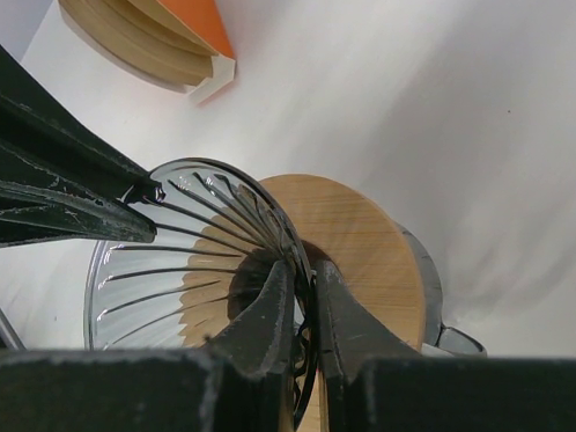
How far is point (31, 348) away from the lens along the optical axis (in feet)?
1.448

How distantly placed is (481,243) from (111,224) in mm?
202

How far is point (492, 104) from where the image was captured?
26.7 cm

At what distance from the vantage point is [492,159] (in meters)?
0.263

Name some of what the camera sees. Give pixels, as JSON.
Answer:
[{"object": "wooden ring", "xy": [359, 253]}]

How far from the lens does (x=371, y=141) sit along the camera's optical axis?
30.1 cm

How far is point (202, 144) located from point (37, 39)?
0.867ft

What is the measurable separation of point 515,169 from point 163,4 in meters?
0.252

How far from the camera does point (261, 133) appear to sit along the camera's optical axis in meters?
0.343

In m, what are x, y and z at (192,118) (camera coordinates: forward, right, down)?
(0.377, -0.078, -0.080)

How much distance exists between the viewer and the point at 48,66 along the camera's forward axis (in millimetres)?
477

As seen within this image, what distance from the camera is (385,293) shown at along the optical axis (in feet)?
0.600

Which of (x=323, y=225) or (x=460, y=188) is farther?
(x=460, y=188)

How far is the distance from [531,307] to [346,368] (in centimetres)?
22.1

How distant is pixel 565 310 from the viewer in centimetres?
23.7

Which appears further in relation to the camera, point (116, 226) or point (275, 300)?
point (116, 226)

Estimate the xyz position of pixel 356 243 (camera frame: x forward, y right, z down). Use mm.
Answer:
(195, 30, 12)

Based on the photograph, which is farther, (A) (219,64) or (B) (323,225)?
(A) (219,64)
